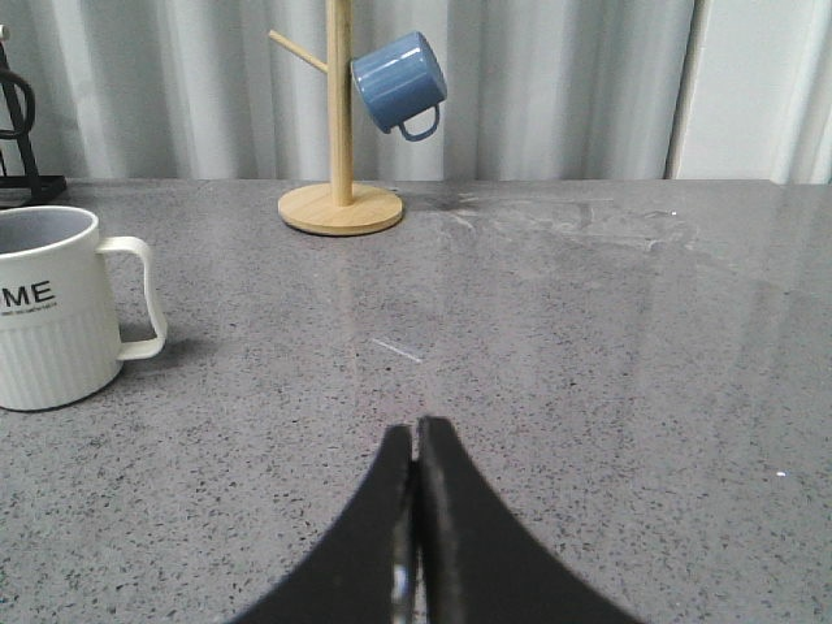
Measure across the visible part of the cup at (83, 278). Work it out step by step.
Actual size: about 10.6 cm
Endpoints: (83, 209), (83, 397)
Size in the image = 397 - 209 = 188 px
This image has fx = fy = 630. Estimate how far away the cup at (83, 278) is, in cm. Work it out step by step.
Distance from the camera = focal length * actual size / size in the image = 630 * 10.6 / 188 = 35.5 cm
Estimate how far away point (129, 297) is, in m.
0.48
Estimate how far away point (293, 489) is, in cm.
30.1
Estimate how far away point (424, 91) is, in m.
0.56
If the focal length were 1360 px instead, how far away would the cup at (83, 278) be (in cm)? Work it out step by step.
Distance from the camera = focal length * actual size / size in the image = 1360 * 10.6 / 188 = 76.7 cm
